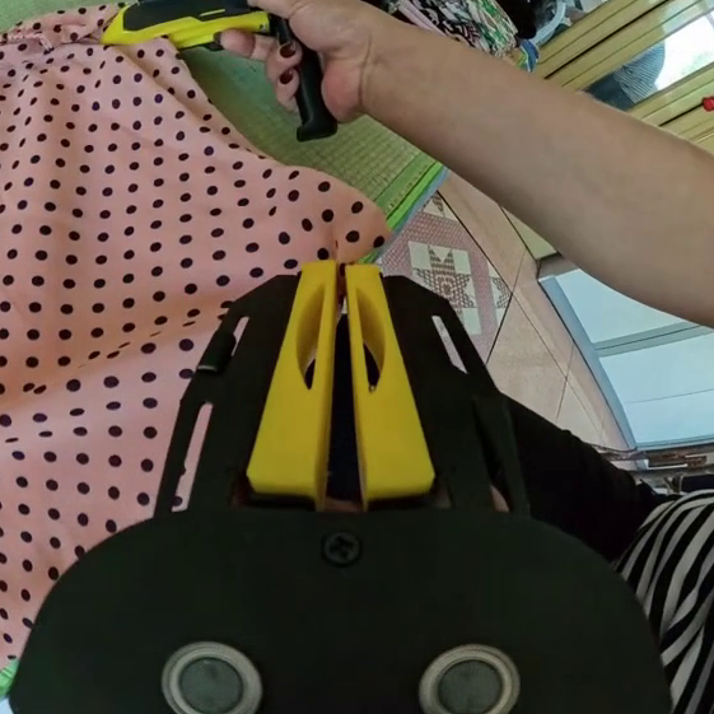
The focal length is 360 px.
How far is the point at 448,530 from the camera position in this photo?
0.057 metres

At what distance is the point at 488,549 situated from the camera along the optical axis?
5.5 cm

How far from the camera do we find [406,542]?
5.6 cm

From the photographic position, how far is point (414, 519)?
0.195ft

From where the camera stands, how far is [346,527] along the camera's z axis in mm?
58

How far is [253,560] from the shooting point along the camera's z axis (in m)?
0.053

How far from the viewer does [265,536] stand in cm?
5.6

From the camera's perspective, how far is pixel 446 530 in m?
0.057
